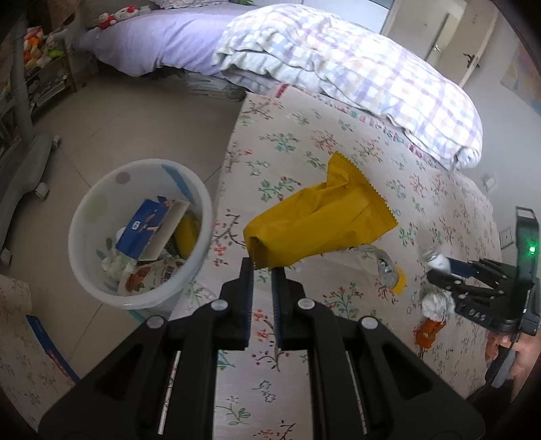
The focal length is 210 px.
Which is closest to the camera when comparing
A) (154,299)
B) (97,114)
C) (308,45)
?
(154,299)

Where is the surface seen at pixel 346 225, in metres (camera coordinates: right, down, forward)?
(0.050, 0.007, 0.118)

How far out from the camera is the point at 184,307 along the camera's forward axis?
0.529ft

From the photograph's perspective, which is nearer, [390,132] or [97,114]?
[390,132]

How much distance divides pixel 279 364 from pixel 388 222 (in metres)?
0.146

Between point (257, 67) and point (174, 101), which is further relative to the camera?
point (174, 101)

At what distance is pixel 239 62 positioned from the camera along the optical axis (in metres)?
0.381

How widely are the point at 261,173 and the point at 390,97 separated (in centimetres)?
31.6

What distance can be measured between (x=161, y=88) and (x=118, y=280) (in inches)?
39.06

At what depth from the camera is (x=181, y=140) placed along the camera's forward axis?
0.670m

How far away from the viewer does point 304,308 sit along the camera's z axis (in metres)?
0.073

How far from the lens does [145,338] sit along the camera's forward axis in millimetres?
54

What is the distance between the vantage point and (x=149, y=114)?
0.717 metres

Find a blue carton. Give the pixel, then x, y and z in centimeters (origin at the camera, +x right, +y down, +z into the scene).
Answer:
(149, 225), at (-14.4, 1.6, 23.7)

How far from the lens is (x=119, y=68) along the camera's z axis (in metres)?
0.669

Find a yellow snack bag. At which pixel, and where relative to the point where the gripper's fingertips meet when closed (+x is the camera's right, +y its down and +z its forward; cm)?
(320, 224), offset (3.2, -2.8, -1.9)

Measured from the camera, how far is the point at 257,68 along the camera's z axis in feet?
1.262

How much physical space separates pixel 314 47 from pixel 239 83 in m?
0.241

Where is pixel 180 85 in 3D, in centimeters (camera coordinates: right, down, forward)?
(-41.5, -64.9, 85.7)

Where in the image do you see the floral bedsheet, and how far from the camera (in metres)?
(298, 142), 0.282 metres
